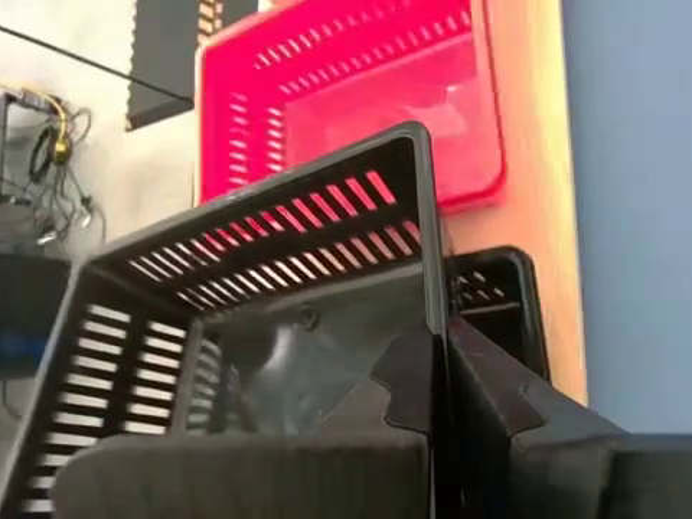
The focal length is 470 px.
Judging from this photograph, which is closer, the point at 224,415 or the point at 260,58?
the point at 224,415

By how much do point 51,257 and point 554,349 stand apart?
7.422 feet

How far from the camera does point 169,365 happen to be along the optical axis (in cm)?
21.2

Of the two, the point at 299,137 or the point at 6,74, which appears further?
the point at 6,74

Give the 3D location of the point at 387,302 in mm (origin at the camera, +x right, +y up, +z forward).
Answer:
(16, -16, 173)

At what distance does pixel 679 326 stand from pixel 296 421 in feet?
0.592

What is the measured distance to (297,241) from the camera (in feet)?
0.575

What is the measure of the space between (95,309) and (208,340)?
4.6 cm

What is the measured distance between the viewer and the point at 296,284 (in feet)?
0.639

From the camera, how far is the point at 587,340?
0.741 ft

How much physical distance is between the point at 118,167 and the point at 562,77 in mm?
2082

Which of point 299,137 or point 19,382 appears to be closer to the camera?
point 299,137

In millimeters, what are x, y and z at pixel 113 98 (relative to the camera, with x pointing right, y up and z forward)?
(-985, 685, 2096)

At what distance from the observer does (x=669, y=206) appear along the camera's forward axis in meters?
0.213

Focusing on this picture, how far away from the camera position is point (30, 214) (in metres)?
2.277

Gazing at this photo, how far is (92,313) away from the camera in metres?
0.196

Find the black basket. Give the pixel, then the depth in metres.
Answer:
(499,290), 0.183 metres

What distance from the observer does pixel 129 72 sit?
2.023 metres
